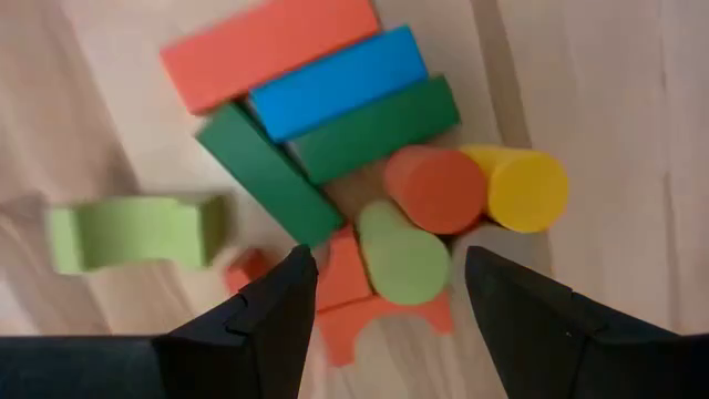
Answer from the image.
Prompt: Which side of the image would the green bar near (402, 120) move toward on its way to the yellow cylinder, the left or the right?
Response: right

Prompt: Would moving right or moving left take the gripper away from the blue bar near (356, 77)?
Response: right

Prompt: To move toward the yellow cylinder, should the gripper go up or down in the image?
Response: up

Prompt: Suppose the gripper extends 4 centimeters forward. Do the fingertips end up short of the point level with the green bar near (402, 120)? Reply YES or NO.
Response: YES

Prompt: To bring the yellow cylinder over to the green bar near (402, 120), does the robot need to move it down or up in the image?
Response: up

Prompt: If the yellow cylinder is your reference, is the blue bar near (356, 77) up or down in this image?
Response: up

